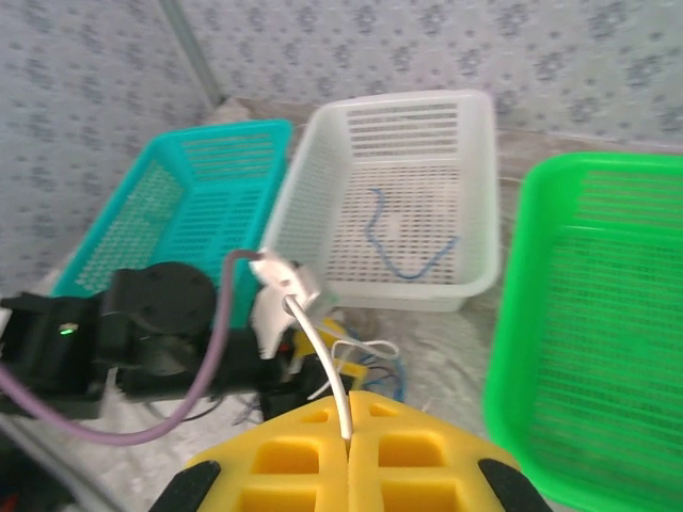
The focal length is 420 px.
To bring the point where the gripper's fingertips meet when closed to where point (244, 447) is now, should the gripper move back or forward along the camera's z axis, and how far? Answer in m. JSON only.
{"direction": "back", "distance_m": 0.025}

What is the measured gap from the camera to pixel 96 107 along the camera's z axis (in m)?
0.774

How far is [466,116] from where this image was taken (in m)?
0.602

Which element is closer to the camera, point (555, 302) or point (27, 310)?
point (27, 310)

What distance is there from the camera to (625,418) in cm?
38.9

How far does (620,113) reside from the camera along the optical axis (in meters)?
0.600

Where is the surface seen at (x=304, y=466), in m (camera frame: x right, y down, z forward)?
(-0.007, 0.037, 0.072)

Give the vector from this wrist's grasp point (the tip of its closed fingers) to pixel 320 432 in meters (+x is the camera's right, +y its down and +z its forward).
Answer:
(-0.005, -0.005, -0.021)

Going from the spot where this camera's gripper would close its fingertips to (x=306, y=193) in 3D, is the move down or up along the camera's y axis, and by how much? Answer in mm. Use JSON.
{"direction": "up", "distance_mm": 122}

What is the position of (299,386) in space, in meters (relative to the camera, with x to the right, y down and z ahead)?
(-0.036, 0.108, 0.344)

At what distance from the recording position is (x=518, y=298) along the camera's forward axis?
15.36 inches

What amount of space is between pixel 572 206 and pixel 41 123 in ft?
2.748

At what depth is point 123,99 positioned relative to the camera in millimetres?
815

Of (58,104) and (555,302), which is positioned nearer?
(555,302)

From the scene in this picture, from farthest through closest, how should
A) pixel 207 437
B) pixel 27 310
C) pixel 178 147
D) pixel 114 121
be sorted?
pixel 114 121, pixel 178 147, pixel 207 437, pixel 27 310

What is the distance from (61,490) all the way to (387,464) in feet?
1.859

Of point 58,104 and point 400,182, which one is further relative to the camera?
point 58,104

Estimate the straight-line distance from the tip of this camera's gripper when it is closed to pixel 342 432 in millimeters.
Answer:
22

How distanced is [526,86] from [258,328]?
1.823ft

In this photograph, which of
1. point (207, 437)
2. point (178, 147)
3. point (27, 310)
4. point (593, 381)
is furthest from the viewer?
point (178, 147)

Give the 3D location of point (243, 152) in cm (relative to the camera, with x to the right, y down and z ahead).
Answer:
(-16.5, -17.4, 69.4)

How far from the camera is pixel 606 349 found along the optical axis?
1.414 ft

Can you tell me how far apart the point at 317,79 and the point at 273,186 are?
0.362 m

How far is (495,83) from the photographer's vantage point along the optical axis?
0.655 metres

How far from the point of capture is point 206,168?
2.392 feet

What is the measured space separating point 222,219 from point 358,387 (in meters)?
0.431

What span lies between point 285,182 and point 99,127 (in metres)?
0.481
